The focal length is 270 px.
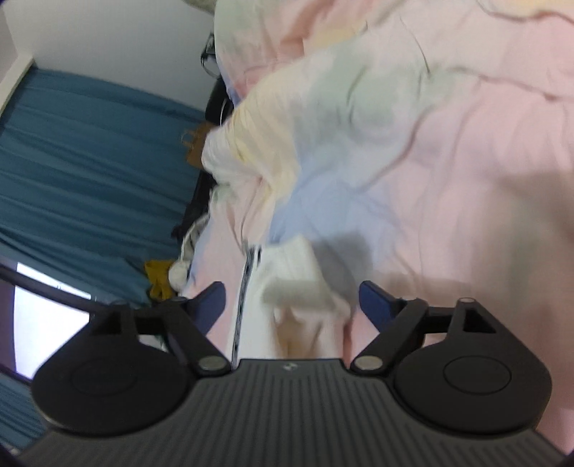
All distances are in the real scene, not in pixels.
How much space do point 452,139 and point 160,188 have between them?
68.54 inches

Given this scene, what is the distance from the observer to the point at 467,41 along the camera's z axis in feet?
0.409

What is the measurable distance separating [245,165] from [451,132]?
0.399m

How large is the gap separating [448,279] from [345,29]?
1.138 feet

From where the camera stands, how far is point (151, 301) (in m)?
1.334

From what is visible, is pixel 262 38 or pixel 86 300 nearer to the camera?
pixel 262 38

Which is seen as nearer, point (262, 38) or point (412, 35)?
point (412, 35)

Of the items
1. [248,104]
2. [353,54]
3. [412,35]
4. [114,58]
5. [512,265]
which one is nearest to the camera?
[512,265]

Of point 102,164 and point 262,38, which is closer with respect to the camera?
point 262,38

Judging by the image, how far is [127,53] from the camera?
1.145 meters

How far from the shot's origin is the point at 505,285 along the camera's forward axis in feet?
0.337

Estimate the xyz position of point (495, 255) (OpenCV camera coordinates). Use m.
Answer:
(0.107, 0.016, 0.111)

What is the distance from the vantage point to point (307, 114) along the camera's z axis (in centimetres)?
26.5

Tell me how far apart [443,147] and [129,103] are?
1967 millimetres

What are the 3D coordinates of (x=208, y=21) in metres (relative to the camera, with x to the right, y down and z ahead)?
(-0.419, -1.010, 0.987)

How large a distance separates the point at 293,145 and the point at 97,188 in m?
1.649

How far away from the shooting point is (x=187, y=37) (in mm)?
1081

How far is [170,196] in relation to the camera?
63.25 inches

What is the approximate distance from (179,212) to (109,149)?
0.677 meters

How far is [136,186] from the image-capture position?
4.916 ft

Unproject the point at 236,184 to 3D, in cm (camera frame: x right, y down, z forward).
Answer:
(-12.2, -8.9, 56.6)

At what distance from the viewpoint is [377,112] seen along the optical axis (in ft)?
0.627

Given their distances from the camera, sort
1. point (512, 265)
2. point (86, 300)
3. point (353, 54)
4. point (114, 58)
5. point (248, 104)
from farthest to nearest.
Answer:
point (86, 300) → point (114, 58) → point (248, 104) → point (353, 54) → point (512, 265)
